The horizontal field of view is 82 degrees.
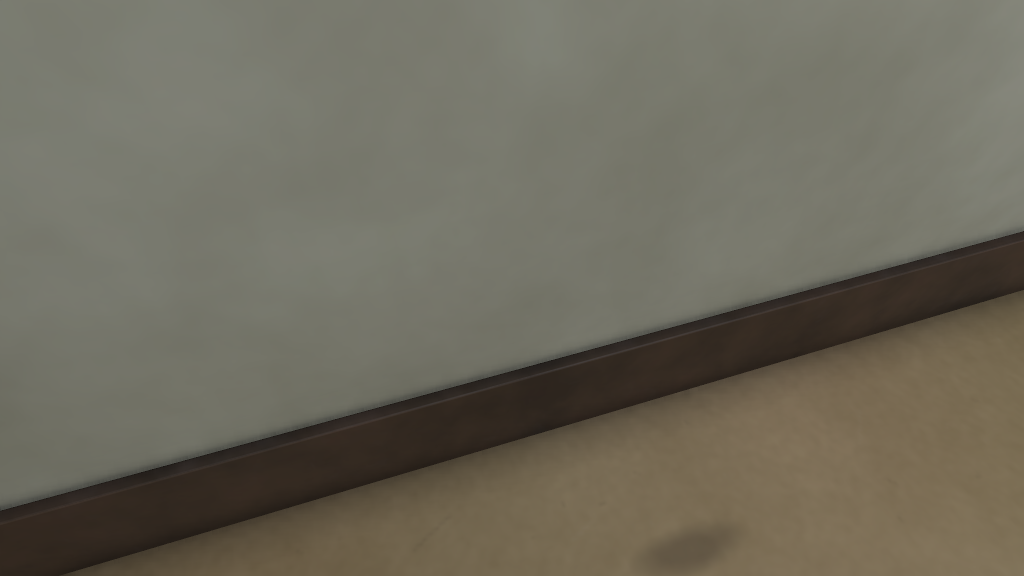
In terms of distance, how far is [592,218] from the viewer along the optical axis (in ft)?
1.307

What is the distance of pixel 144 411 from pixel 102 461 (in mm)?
65

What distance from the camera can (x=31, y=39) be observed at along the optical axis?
0.233 meters

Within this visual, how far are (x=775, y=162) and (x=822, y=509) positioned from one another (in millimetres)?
308

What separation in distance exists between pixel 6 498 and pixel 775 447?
0.622 m

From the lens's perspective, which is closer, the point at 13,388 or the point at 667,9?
the point at 667,9

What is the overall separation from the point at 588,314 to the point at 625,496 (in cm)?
17.5

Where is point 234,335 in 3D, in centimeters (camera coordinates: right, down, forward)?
(-17.8, 3.0, 37.5)

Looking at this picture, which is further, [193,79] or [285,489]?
[285,489]

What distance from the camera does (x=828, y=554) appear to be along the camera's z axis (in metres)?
0.483

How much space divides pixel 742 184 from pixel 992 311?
0.449 metres

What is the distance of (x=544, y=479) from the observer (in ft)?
1.751

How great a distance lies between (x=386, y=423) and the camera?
1.557ft

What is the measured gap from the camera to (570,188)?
0.374 metres

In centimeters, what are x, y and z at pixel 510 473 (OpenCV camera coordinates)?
(-0.1, 17.1, 53.9)

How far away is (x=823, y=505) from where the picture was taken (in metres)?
0.510

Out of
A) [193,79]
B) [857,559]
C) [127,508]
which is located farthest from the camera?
[857,559]

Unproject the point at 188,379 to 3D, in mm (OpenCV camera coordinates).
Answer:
(-216, 61, 390)

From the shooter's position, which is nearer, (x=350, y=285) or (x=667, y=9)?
(x=667, y=9)

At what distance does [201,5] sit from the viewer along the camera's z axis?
0.796ft

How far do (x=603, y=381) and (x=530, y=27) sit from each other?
330 mm

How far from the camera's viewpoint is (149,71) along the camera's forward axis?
10.00 inches

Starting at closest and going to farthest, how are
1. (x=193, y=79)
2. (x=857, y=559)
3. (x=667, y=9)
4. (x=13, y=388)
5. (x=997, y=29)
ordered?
(x=193, y=79)
(x=667, y=9)
(x=13, y=388)
(x=997, y=29)
(x=857, y=559)
